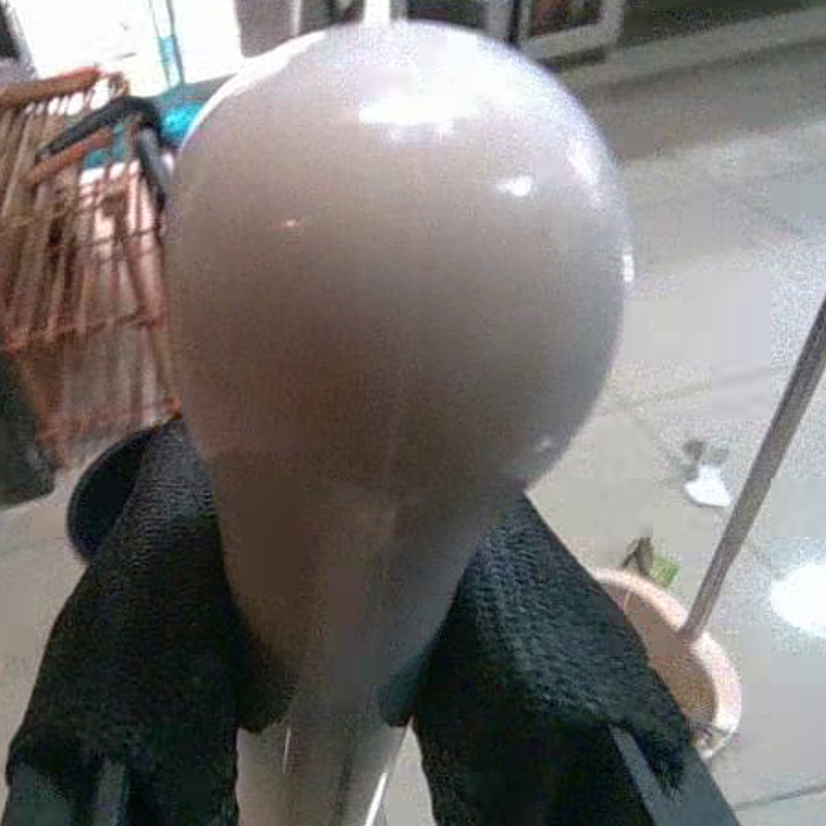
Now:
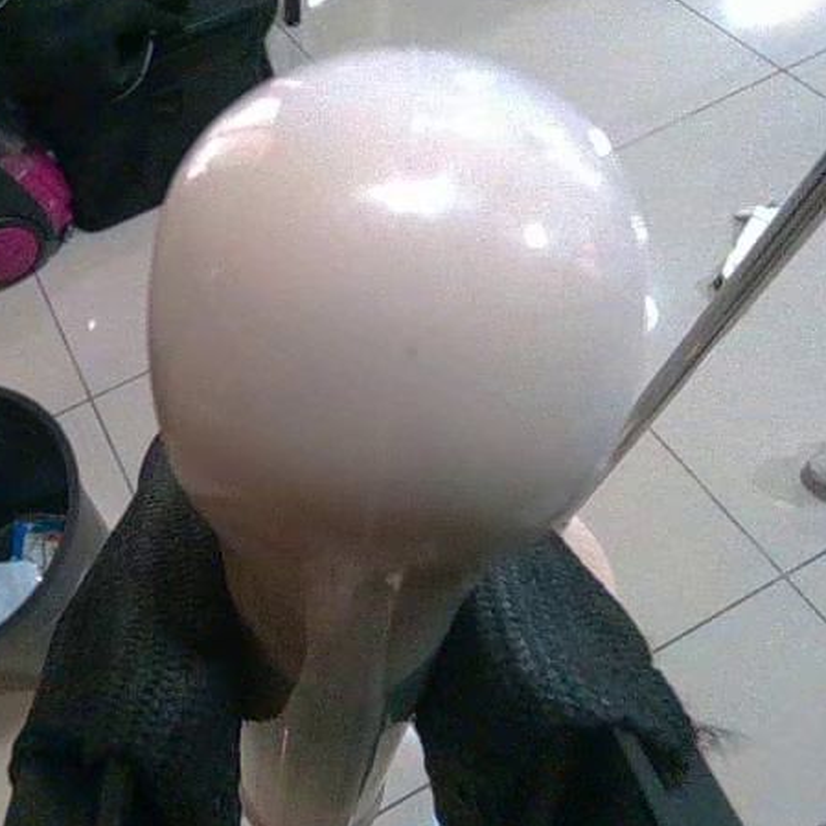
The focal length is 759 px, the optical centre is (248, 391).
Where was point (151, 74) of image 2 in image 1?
hidden
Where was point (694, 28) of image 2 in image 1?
out of view
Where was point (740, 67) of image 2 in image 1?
out of view
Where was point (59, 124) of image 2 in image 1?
hidden
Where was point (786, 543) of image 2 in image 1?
out of view
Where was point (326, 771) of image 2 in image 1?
on the gripper
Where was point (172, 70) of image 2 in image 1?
hidden
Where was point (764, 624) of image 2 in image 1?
out of view
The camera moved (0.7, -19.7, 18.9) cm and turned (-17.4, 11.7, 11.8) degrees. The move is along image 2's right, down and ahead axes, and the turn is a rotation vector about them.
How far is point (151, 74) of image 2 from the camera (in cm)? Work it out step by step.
In image 1: hidden, so can't triangulate
Estimated depth ≈ 89.7 cm
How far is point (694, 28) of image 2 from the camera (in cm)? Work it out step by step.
In image 1: out of view, so can't triangulate
Estimated depth ≈ 112.8 cm
